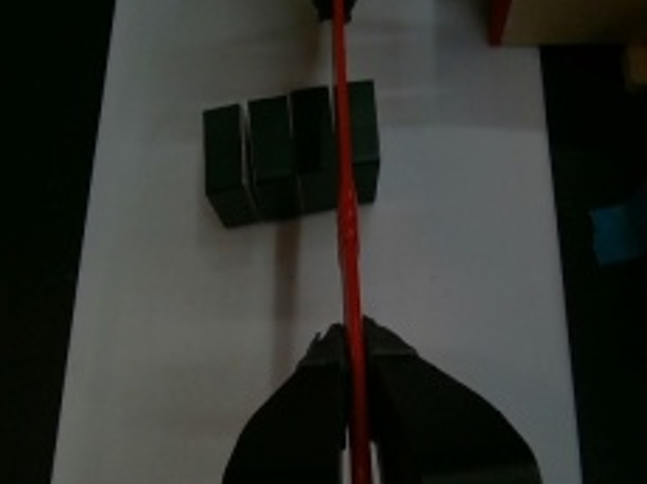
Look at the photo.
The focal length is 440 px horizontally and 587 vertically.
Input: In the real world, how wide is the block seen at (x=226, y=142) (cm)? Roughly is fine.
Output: 2
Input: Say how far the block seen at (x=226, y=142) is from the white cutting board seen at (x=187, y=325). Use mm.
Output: 76
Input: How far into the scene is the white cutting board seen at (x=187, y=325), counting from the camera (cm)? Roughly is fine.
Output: 24
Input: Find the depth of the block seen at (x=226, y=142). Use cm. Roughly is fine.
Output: 22
